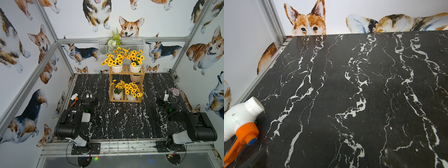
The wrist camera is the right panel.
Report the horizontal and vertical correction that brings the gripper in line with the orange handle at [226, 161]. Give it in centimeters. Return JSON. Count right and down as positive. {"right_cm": -13.6, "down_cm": 6.7}
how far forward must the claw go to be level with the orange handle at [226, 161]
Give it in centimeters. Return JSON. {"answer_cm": 3.8}
